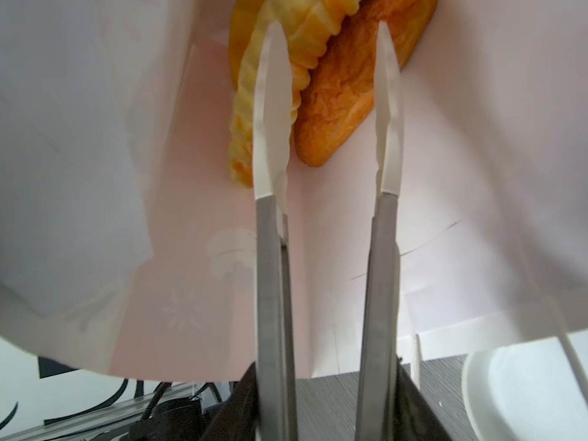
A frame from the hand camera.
(1) Assuming the fingertips can cover 28 cm in a straight line, is the yellow striped roll at pixel column 317, row 5 too far for them to reach?
a) No
b) Yes
Solution: a) No
(2) Is 5 cm forward too far, in the sense that the gripper's fingertips would go past the fake bread at pixel column 333, row 70?
a) Yes
b) No
Solution: b) No
